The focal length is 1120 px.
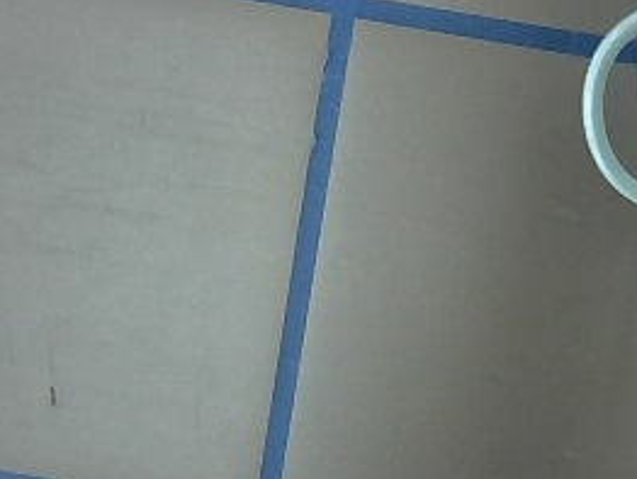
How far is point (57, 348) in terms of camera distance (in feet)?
1.73

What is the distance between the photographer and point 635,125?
0.47 metres

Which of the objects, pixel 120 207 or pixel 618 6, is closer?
pixel 618 6

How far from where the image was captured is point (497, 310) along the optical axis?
1.628ft

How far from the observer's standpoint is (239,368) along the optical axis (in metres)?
0.52

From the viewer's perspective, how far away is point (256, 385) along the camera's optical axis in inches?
20.40

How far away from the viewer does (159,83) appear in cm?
49.7

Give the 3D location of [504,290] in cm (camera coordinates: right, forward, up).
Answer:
(8.2, 49.4, -2.3)

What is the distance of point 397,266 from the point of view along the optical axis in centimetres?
49.8

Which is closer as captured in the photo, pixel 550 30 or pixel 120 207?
pixel 550 30

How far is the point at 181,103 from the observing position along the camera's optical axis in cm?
49.8

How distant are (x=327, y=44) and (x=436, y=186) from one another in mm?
77

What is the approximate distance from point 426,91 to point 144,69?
0.405ft

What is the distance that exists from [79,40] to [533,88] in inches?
7.82

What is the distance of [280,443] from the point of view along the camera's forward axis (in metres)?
0.52

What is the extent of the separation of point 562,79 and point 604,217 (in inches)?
2.49

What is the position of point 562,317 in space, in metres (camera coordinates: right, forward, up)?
(0.108, 0.492, -0.035)

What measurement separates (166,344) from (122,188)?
73 millimetres

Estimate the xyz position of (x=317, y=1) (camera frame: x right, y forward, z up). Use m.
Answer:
(-0.001, 0.481, 0.102)

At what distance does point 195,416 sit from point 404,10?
206 mm
